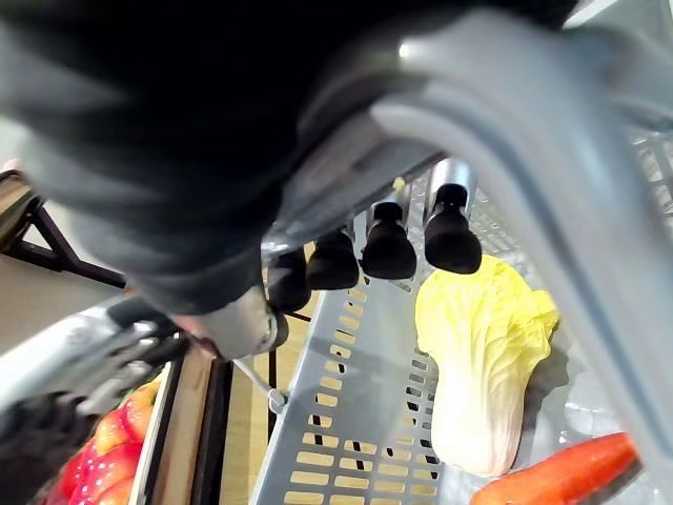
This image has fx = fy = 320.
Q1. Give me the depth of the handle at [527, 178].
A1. Depth: 5.1 cm.

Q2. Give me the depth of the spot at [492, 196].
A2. Depth: 5.7 cm.

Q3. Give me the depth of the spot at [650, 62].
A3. Depth: 7.3 cm.

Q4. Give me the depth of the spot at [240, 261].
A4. Depth: 7.2 cm.

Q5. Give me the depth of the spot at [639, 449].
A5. Depth: 6.7 cm.

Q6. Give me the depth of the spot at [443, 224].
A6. Depth: 12.5 cm.

